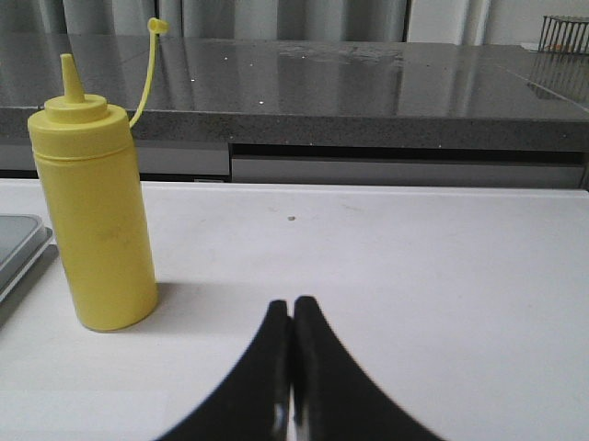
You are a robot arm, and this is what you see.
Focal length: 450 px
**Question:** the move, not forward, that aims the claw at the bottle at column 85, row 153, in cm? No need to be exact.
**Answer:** Shift it 13 centimetres left and 0 centimetres up.

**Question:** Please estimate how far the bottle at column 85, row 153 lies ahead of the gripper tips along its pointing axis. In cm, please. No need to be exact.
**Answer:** Roughly 18 centimetres ahead of the tips.

